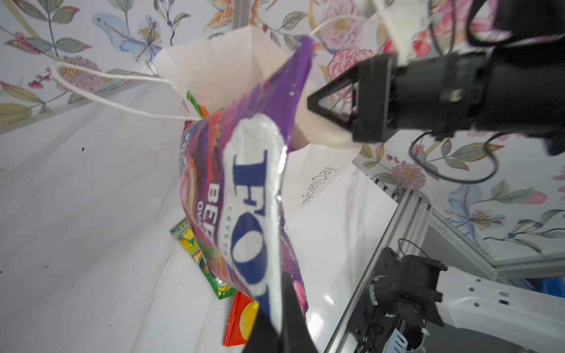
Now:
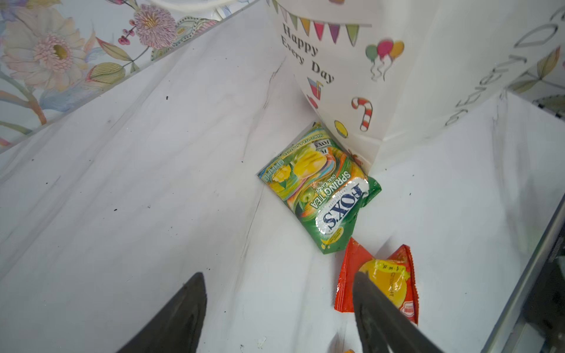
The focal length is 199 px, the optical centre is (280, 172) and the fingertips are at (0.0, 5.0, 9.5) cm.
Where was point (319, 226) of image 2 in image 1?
[217, 276]
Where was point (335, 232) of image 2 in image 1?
[229, 282]
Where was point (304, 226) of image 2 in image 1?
[205, 277]
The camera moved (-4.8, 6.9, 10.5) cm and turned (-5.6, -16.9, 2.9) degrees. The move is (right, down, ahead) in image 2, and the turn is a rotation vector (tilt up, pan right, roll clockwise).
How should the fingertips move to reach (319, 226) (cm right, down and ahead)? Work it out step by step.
In image 1: (217, 276)
Lens distortion: small
Corrected for the turn = (217, 276) rotated by (5.6, 16.9, -2.9) degrees = (283, 250)
Disparity in x = 283 - 319 = -36 px
Pixels from centre = 283 - 280 = 3 px
Depth = (focal length * move right - pixels from centre * move ahead) / disparity = (199 * (-4.8) - 3 * 10.5) / (-36) = (-955.2 - 31.5) / (-36) = -986.7 / (-36) = 27.4 cm
Right of the camera: about 5.5 cm
Down from the camera: about 7.0 cm
Offset = (right, down, depth) - fingertips = (5.5, 7.0, 27.4) - (0.0, 5.0, 9.5) = (5.5, 2.0, 17.9) cm
Would the fingertips close on that exact spot? no
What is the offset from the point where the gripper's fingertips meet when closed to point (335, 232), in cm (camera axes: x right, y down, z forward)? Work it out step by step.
In image 1: (229, 282)
Lens distortion: small
Corrected for the turn = (229, 282) rotated by (5.6, 16.9, -2.9) degrees = (294, 256)
Disparity in x = 294 - 335 = -41 px
Pixels from centre = 294 - 280 = 14 px
Depth = (focal length * move right - pixels from centre * move ahead) / disparity = (199 * (-4.8) - 14 * 10.5) / (-41) = (-955.2 - 147) / (-41) = -1102.2 / (-41) = 26.9 cm
Right of the camera: about 7.4 cm
Down from the camera: about 7.7 cm
Offset = (right, down, depth) - fingertips = (7.4, 7.7, 26.9) - (0.0, 5.0, 9.5) = (7.4, 2.7, 17.4) cm
Would the fingertips close on that exact spot? no
